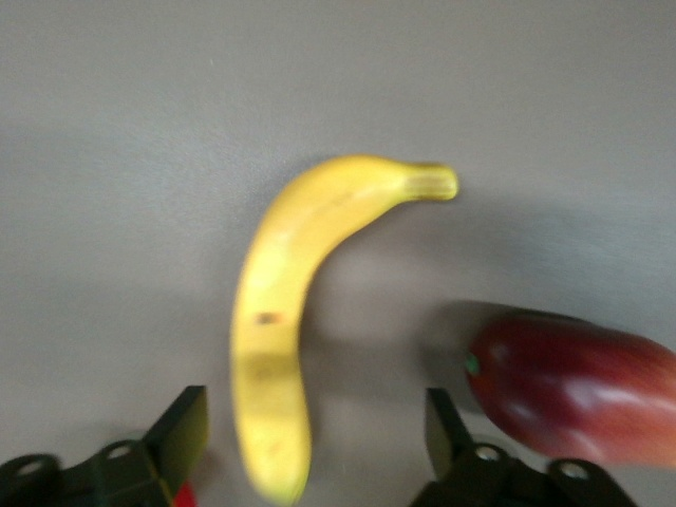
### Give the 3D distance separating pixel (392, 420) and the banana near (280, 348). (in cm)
About 9 cm

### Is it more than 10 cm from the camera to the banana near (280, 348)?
Yes

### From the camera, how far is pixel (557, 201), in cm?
About 21 cm

